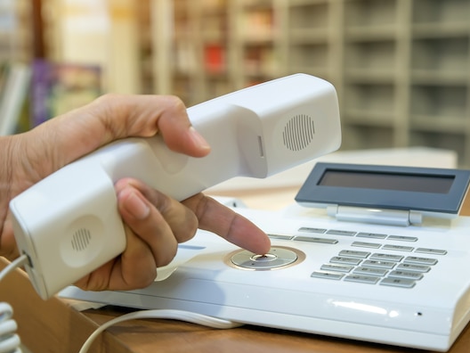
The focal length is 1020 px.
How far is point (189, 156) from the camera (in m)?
0.523
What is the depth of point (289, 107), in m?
0.539
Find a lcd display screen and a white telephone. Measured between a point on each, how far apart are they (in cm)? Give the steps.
Lcd display screen: at (387, 182), depth ≈ 61.7 cm
White telephone: at (352, 259), depth ≈ 51.8 cm
Gap across the image ≈ 4.9 cm
Depth gap = 61.7 - 51.8 = 9.9 cm
Distance = √(gap across the image² + depth gap²) = √(4.9² + 9.9²) = 11.0 cm
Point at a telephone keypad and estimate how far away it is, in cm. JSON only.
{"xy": [370, 259], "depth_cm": 51.7}
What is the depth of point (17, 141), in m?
0.531
